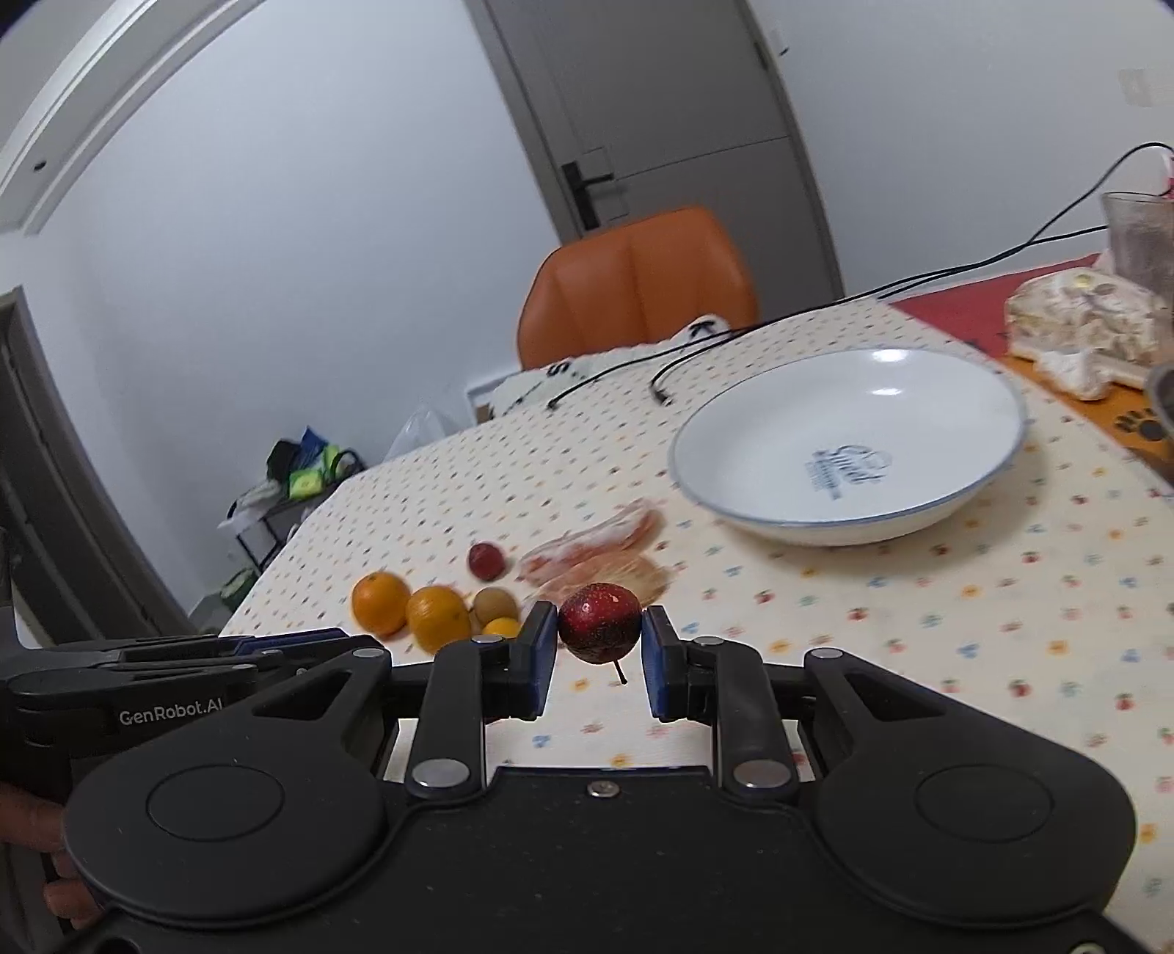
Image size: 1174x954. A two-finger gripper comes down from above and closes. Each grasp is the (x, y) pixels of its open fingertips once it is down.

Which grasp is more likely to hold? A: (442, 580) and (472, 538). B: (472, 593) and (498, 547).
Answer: B

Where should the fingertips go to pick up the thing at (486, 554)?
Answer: [[459, 582], [522, 556]]

